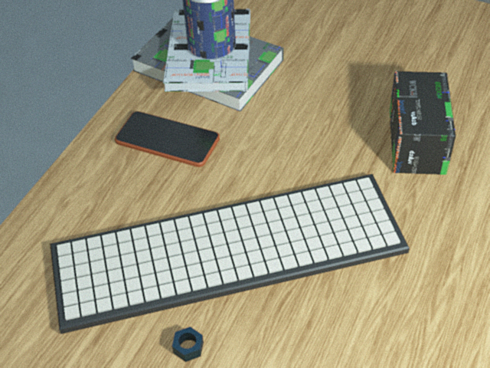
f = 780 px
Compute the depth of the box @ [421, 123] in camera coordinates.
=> 40.0 in.
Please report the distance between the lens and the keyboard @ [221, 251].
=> 37.8 in.
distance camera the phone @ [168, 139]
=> 43.6 in.
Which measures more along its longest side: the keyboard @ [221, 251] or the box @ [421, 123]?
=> The keyboard.
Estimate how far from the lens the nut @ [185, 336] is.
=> 35.2 in.
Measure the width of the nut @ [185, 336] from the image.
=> 1.4 in.
